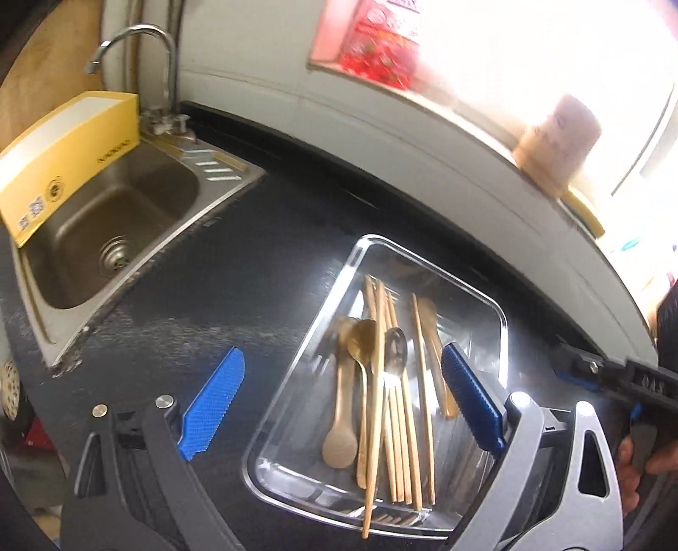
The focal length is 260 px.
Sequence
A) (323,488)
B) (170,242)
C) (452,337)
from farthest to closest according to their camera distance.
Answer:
(452,337) > (170,242) > (323,488)

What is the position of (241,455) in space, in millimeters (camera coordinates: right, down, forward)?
(-79, 146, 162)

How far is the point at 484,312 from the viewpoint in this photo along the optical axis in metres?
0.283

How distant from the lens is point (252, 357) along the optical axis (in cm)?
21.6

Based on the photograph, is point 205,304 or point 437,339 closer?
point 205,304

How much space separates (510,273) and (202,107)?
651 mm

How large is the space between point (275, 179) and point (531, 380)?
49.1 centimetres

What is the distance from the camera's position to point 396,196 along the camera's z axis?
365mm

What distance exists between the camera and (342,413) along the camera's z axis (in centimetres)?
20.0

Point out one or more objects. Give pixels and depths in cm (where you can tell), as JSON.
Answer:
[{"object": "wooden holder", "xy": [555, 143]}, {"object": "steel sink", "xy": [118, 221], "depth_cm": 25.2}, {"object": "gold spoon", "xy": [362, 339], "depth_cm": 22.8}, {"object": "tap", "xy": [171, 70]}, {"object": "silver spoon", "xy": [396, 352], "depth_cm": 22.4}, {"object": "yellow box", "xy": [63, 156]}]

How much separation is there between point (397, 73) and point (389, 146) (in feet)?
0.359

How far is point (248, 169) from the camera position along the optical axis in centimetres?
35.3

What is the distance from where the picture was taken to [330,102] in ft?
1.038

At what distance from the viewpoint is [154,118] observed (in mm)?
313

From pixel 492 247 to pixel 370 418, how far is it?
12.11 inches

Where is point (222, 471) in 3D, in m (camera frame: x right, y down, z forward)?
(-0.093, 0.157, 0.148)

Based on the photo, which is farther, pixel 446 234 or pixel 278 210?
pixel 446 234

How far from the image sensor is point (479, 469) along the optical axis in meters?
0.166
